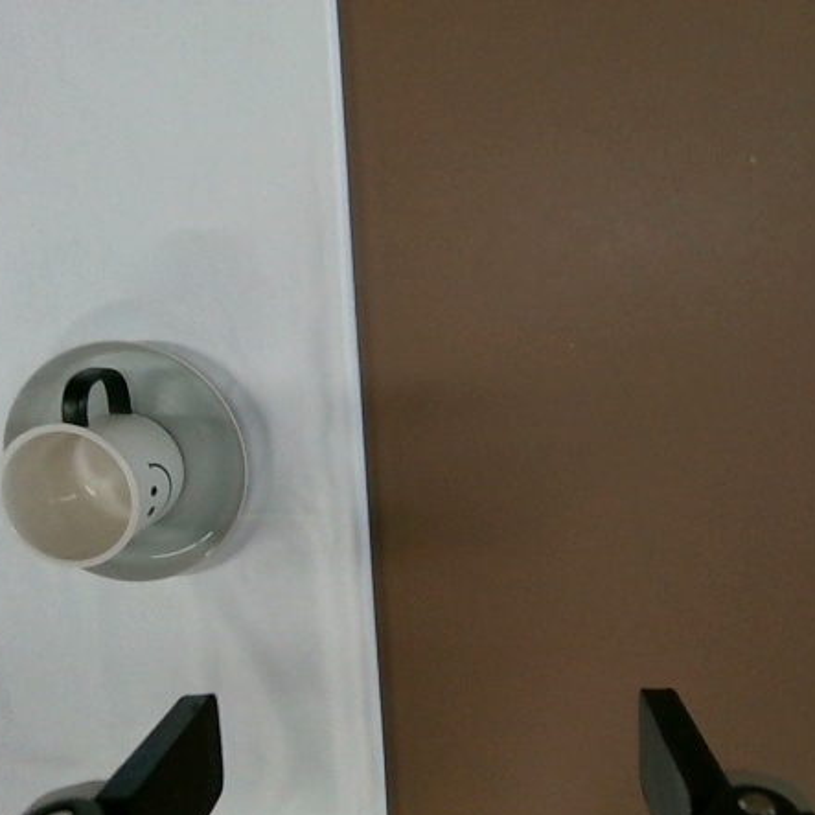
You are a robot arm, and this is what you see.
whats the distance to the gray plate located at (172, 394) from the gripper fingers
A. 17.0 inches
B. 31.3 inches
C. 9.2 inches
A.
